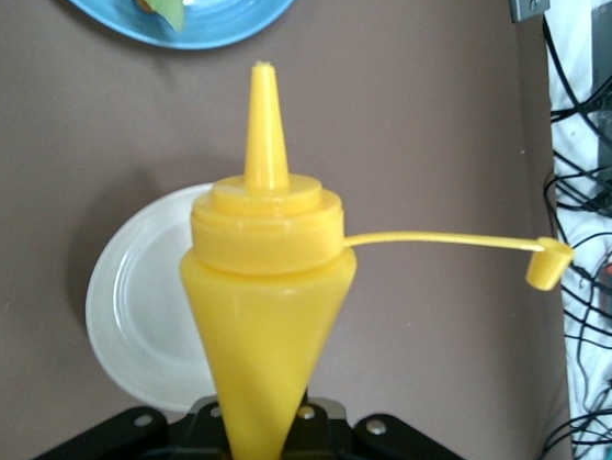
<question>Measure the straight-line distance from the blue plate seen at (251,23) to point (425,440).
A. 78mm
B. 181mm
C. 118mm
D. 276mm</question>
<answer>D. 276mm</answer>
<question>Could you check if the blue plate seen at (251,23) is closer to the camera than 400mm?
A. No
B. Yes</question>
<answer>B. Yes</answer>
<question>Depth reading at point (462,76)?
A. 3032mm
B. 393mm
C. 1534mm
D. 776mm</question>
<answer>B. 393mm</answer>
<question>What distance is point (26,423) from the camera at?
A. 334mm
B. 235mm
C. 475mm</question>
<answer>A. 334mm</answer>
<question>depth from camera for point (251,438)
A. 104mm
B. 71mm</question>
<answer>A. 104mm</answer>
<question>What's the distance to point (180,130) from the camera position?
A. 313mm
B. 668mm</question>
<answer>A. 313mm</answer>
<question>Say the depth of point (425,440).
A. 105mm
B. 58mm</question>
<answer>A. 105mm</answer>
